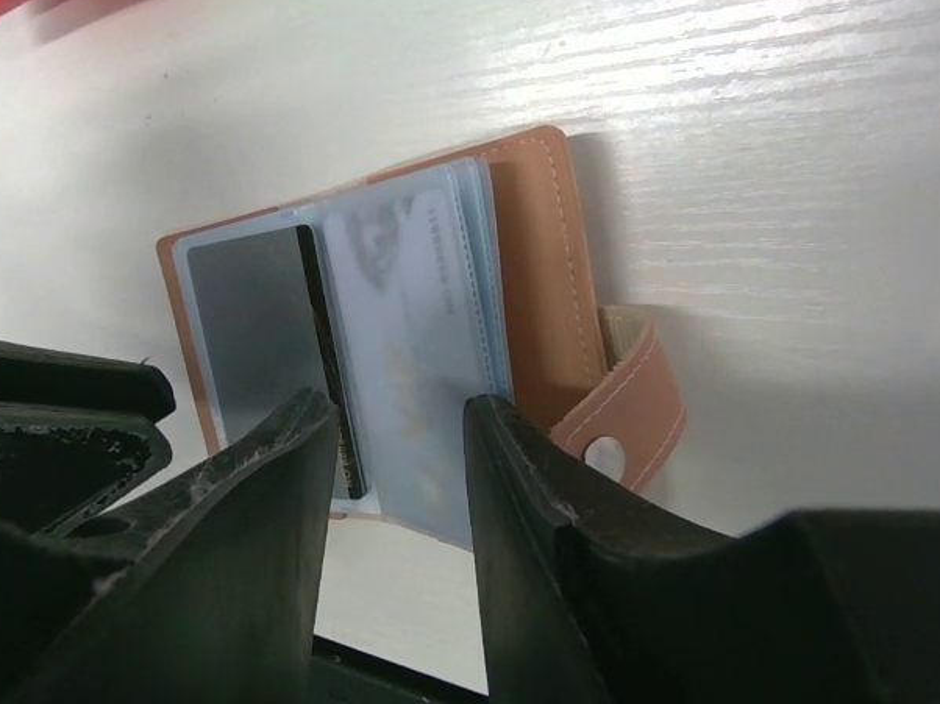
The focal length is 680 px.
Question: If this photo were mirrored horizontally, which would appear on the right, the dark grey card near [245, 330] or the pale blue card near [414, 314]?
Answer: the dark grey card

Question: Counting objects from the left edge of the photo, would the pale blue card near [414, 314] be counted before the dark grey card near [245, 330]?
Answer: no

